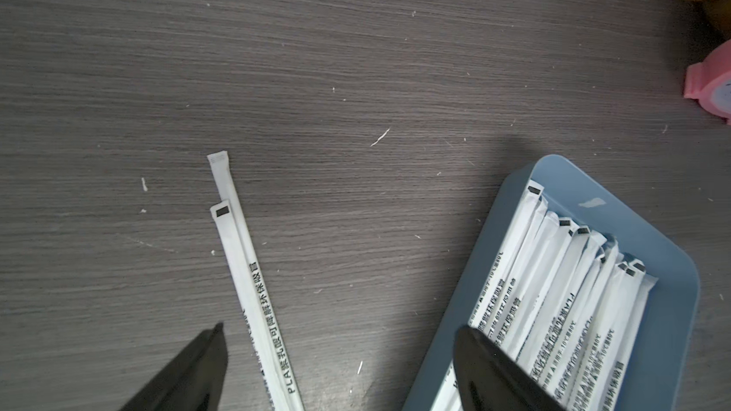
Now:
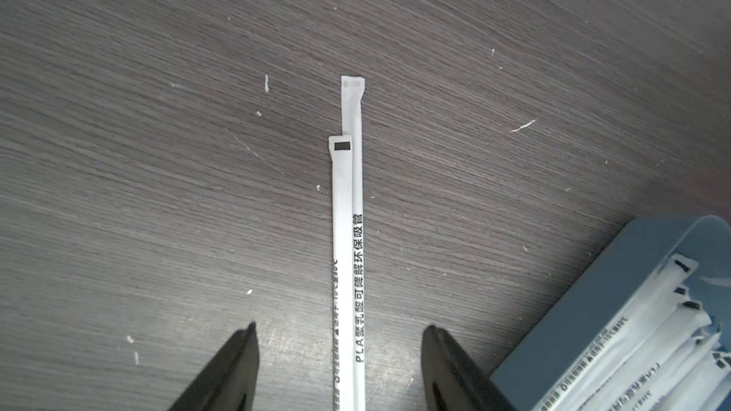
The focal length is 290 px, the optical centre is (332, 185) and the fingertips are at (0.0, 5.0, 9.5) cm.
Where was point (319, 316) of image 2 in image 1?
[245, 364]
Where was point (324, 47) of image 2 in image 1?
[186, 138]
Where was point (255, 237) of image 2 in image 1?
[166, 315]
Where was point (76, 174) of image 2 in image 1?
out of view
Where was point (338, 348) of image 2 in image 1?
[268, 387]
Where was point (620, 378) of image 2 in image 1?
[541, 319]
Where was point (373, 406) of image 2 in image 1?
out of view
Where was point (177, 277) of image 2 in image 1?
[104, 376]
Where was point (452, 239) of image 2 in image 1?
[348, 253]
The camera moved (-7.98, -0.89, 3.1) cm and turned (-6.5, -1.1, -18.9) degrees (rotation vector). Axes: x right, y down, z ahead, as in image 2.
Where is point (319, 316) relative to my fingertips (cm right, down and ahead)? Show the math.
Same point in image 1: (245, 364)
Lens distortion: small
With the camera's turn undone = (245, 364) rotated by (6.5, 1.1, 18.9) degrees = (211, 287)
Shift in x = 211 - 319 = -108 px
Pixels from centre = 211 - 332 = -121 px
Depth = (focal length * move right - pixels from centre * move ahead) / shift = (290 * (-7.98) - (-121) * 3.1) / (-108) = (-2314.2 - (-375.1)) / (-108) = -1939.1 / (-108) = 18.0 cm
Right of the camera: about -0.8 cm
Down from the camera: about 7.6 cm
From the fingertips = (right, down, depth) - fingertips = (-0.8, 7.6, 18.0) - (0.0, 5.0, 9.5) = (-0.8, 2.6, 8.5) cm
Between the fingers? no
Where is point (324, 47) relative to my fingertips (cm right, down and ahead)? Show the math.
Same point in image 1: (186, 138)
Lens distortion: small
With the camera's turn undone = (186, 138) rotated by (6.5, 1.1, 18.9) degrees = (217, 59)
Shift in x = 217 - 324 = -107 px
Pixels from centre = 217 - 332 = -115 px
Depth = (focal length * move right - pixels from centre * move ahead) / shift = (290 * (-7.98) - (-115) * 3.1) / (-107) = (-2314.2 - (-356.5)) / (-107) = -1957.7 / (-107) = 18.3 cm
Right of the camera: about -0.5 cm
Down from the camera: about -8.1 cm
From the fingertips = (right, down, depth) - fingertips = (-0.5, -8.1, 18.3) - (0.0, 5.0, 9.5) = (-0.5, -13.1, 8.8) cm
Between the fingers? no
